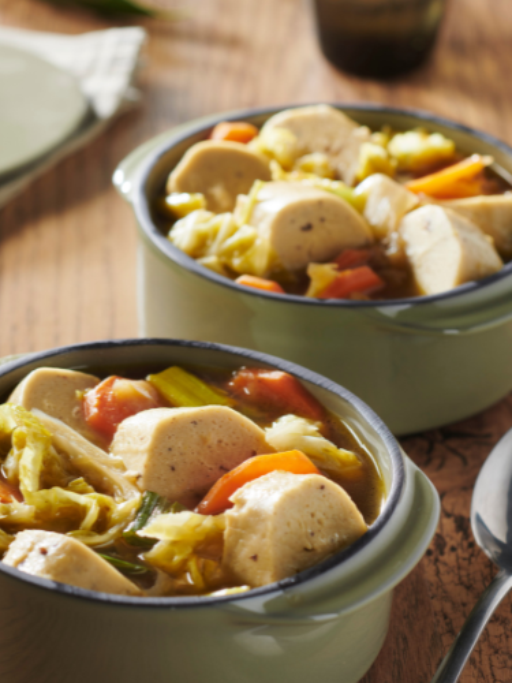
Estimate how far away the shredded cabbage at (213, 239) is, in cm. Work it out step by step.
Edges: (178, 219), (266, 276)
True span ≈ 3.0 cm
Apparent span = sqrt((266 - 178)^2 + (276 - 219)^2) = 105 px
Focal length ≈ 2370 px
Distance = focal length * true span / apparent span = 2370 * 3.0 / 105 = 67.7 cm
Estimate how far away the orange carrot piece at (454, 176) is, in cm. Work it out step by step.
Edges: (411, 191), (492, 157)
True span ≈ 2.6 cm
Apparent span = sqrt((492 - 411)^2 + (191 - 157)^2) = 88 px
Distance = focal length * true span / apparent span = 2370 * 2.6 / 88 = 70.0 cm
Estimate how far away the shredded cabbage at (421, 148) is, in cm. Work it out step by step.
Edges: (388, 150), (455, 150)
True span ≈ 2.1 cm
Apparent span = 455 - 388 = 67 px
Distance = focal length * true span / apparent span = 2370 * 2.1 / 67 = 74.3 cm
